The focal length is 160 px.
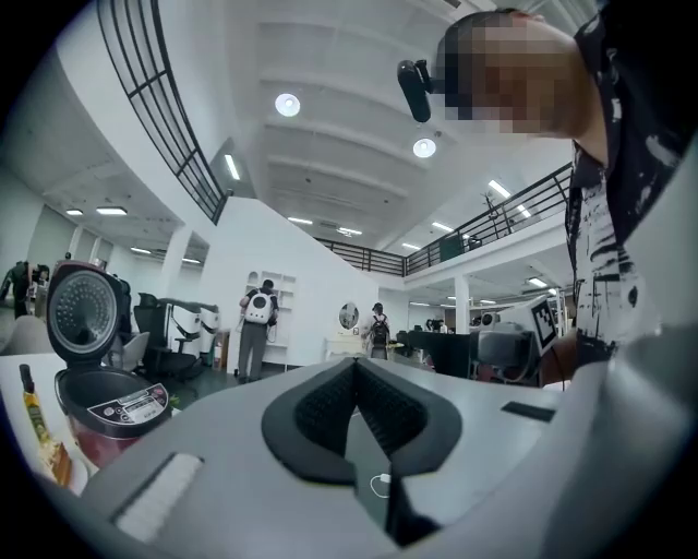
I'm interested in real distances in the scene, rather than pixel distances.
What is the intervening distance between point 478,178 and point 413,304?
5832 millimetres

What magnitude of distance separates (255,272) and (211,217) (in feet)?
6.454

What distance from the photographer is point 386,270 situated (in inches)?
238.47

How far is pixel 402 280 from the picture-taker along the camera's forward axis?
6031 millimetres

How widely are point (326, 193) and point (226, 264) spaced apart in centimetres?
492.2

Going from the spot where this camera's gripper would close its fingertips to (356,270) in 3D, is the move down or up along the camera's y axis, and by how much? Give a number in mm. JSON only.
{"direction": "up", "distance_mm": 231}

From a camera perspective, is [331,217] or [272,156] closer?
[272,156]

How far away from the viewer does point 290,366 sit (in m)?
2.972

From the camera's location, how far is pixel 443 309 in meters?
8.032

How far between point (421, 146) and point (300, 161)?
159.12 inches

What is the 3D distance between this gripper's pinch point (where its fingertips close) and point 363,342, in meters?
3.713

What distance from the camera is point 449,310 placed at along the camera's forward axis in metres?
7.807

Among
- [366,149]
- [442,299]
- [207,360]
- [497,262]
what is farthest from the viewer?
[442,299]

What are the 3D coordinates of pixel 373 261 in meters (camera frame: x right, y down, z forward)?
(0.810, -0.585, 5.951)

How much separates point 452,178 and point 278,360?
6.971m

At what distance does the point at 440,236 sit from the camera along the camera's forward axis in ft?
24.512

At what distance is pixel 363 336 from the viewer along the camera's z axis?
3.607 meters

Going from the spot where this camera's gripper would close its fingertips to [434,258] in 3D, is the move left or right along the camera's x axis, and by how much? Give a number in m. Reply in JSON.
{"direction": "right", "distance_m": 2.705}

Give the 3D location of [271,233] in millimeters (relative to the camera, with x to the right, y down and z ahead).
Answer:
(-1826, -1011, 3469)

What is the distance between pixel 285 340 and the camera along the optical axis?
3.051 meters

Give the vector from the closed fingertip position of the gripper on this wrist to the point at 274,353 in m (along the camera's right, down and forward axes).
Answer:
(-1.541, 1.457, 2.831)

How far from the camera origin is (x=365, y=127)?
3762 mm

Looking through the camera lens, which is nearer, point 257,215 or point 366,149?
point 257,215

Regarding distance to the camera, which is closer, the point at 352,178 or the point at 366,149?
the point at 366,149

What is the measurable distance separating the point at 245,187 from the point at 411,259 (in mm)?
6627

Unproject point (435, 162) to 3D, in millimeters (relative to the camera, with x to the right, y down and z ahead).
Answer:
(2756, -3775, 4398)

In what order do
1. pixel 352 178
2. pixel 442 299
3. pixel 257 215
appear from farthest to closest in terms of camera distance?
1. pixel 442 299
2. pixel 352 178
3. pixel 257 215
